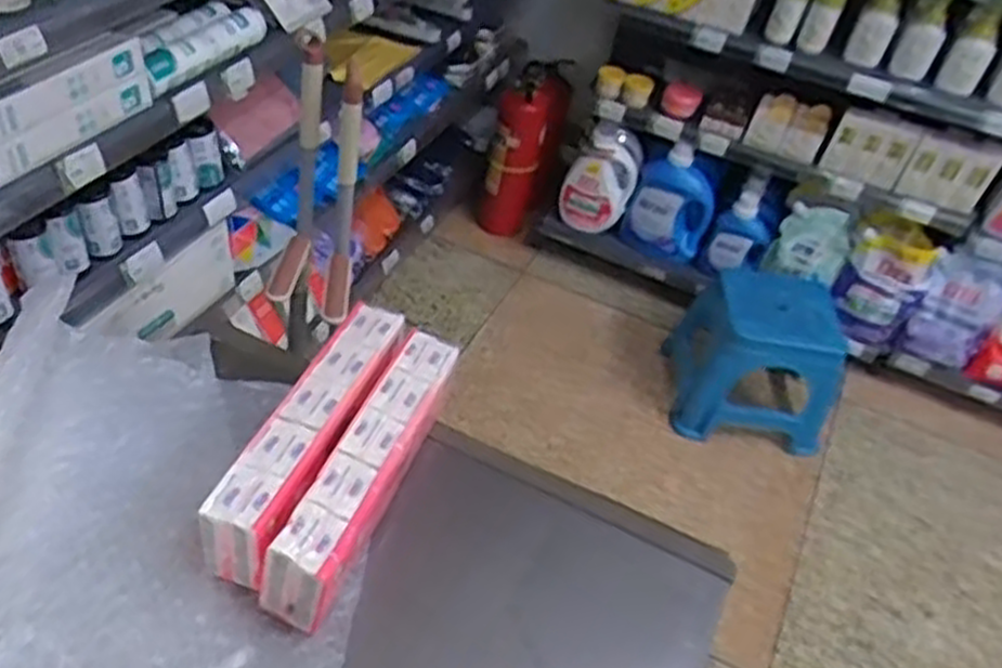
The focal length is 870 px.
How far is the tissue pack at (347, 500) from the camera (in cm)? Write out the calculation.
Edges: (435, 338), (277, 618)
Actual span: about 25.6 cm
Span in pixels = sqrt((435 - 277)^2 + (618 - 338)^2) = 322 px
Distance = focal length * actual span / span in pixels = 870 * 25.6 / 322 = 69.2 cm
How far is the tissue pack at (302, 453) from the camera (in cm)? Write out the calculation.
Edges: (366, 305), (214, 575)
Actual span: about 25.5 cm
Span in pixels = sqrt((366 - 214)^2 + (575 - 305)^2) = 310 px
Distance = focal length * actual span / span in pixels = 870 * 25.5 / 310 = 71.6 cm
